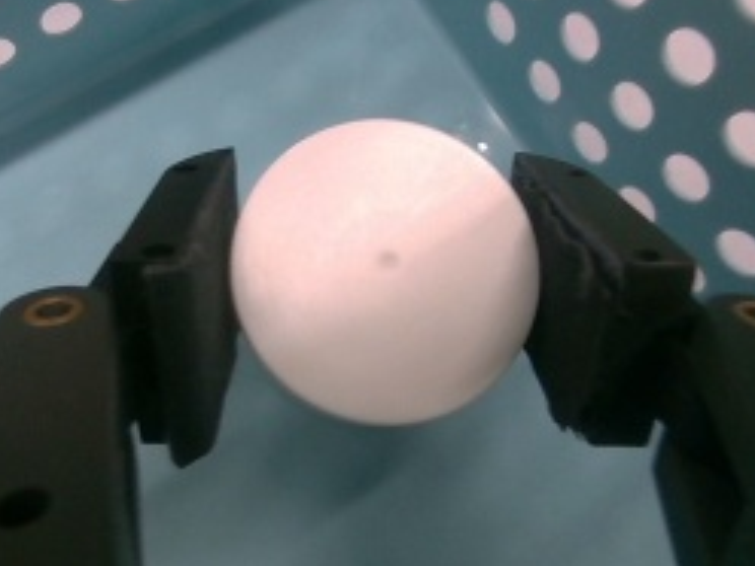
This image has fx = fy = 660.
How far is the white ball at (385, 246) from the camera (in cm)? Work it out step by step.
True size ≈ 4.1 cm
Opposite edges: (385, 120), (385, 424)
Apparent size = 424 - 120 = 304 px
Depth = focal length * true size / apparent size = 660 * 4.1 / 304 = 8.9 cm
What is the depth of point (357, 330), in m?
0.09
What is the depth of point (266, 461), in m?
0.13
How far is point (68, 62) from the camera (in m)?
0.14
